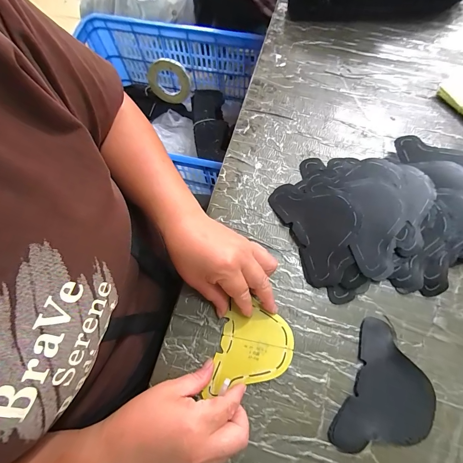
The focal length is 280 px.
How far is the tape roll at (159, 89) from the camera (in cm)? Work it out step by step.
Edge pixels: (169, 58), (169, 103)
Physical size ~ 14.3 cm
Size in pixels = 103 - 58 = 45 px
Depth = focal length * physical size / size in pixels = 280 * 14.3 / 45 = 89.0 cm
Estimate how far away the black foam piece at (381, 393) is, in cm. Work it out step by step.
Edge pixels: (366, 317), (366, 446)
Physical size ~ 13.8 cm
Size in pixels = 446 - 317 = 129 px
Depth = focal length * physical size / size in pixels = 280 * 13.8 / 129 = 30.0 cm
